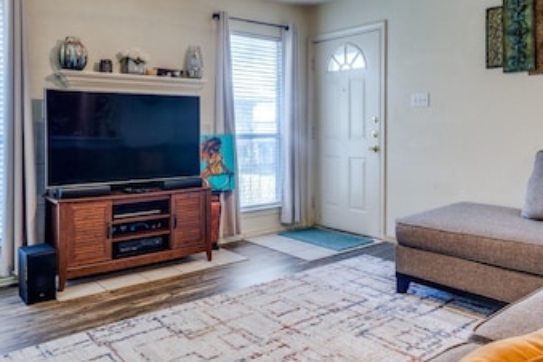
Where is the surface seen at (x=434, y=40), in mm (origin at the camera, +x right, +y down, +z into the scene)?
(1439, -1236, 4052)

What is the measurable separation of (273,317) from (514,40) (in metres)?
2.69

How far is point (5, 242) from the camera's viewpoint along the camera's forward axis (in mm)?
3487

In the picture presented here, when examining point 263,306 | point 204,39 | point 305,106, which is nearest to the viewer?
point 263,306

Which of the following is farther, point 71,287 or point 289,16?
point 289,16

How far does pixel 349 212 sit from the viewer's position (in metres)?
5.08

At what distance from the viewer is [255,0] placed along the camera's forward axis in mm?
4816

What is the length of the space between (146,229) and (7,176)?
41.8 inches

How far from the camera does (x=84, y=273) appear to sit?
353cm

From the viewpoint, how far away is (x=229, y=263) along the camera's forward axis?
408 cm

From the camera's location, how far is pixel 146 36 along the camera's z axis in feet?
13.6

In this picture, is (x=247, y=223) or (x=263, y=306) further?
(x=247, y=223)

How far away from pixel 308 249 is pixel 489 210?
65.9 inches

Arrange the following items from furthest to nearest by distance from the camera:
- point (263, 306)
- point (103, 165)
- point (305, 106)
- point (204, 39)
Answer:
point (305, 106)
point (204, 39)
point (103, 165)
point (263, 306)

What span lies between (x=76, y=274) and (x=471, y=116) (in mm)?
3291

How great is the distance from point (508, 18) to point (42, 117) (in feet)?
12.0

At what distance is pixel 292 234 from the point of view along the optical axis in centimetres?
508

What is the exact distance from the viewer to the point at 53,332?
282 centimetres

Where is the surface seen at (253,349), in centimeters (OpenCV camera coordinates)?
(-9, 86, 255)

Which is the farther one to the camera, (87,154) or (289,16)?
(289,16)

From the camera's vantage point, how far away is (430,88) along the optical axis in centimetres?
414

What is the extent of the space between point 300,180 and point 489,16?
100 inches

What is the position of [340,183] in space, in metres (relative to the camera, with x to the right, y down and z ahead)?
(0.75, 0.01, 5.15)
